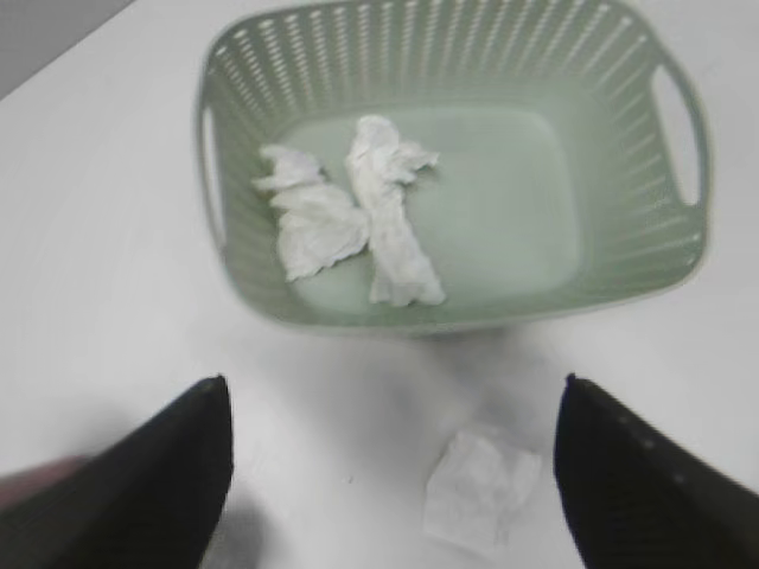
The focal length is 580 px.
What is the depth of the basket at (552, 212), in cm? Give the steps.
True size: about 31.9 cm
Edges: (202, 173), (708, 155)
Size in the image = sqrt((708 - 202)^2 + (173 - 155)^2) = 506 px
Depth = focal length * true size / size in the image = 580 * 31.9 / 506 = 36.6 cm
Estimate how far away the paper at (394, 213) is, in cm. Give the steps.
True size: about 11.5 cm
Edges: (390, 122), (399, 306)
Size in the image = sqrt((399 - 390)^2 + (306 - 122)^2) = 184 px
Depth = focal length * true size / size in the image = 580 * 11.5 / 184 = 36.2 cm
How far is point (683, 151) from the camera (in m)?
0.38
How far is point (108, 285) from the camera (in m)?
0.33
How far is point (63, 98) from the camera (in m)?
0.36
